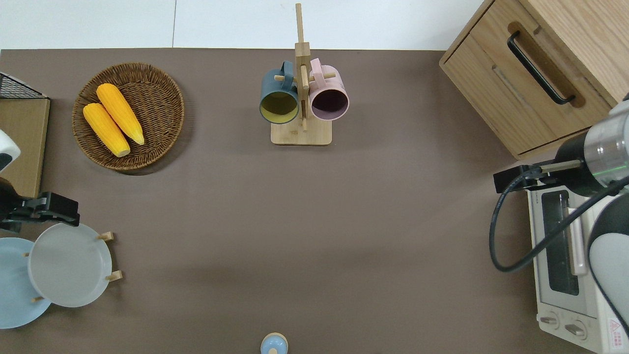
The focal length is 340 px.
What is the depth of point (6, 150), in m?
0.387
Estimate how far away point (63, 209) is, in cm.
48.2
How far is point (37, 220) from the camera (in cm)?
47.9
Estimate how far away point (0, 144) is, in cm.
38.6
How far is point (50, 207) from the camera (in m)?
0.460
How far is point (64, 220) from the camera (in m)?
0.506
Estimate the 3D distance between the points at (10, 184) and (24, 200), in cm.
2.7
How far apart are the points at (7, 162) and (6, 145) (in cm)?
2.2
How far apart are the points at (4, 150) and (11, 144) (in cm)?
1.0
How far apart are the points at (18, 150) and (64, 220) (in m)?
0.145
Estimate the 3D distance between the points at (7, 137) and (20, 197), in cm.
9.7
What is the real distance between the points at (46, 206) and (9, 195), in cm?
4.1
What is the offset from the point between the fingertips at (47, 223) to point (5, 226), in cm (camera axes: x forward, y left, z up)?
-3.0, 4.0, 0.0
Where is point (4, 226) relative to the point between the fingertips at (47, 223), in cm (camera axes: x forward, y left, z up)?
-3.2, 4.1, 0.0
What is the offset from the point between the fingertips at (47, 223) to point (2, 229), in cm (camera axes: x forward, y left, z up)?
-3.6, 4.0, -0.5
